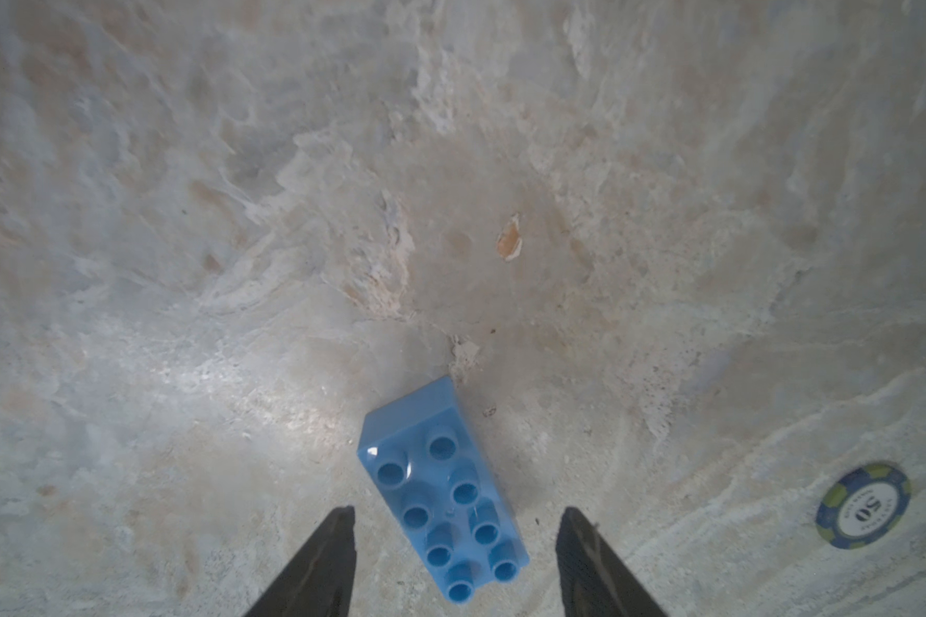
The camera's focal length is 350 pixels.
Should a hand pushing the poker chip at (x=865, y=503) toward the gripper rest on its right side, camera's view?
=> yes
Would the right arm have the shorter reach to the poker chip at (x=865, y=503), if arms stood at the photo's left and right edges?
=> yes
